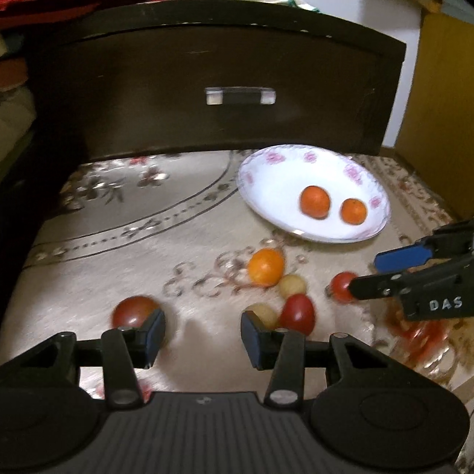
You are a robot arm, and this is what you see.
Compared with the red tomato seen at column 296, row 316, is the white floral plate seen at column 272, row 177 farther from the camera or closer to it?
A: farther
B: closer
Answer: A
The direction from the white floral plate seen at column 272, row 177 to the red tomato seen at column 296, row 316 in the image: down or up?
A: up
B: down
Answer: B
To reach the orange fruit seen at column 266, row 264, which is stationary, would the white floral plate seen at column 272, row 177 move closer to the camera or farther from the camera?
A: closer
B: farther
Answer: A
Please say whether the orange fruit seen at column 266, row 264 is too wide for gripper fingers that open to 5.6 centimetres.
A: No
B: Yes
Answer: A
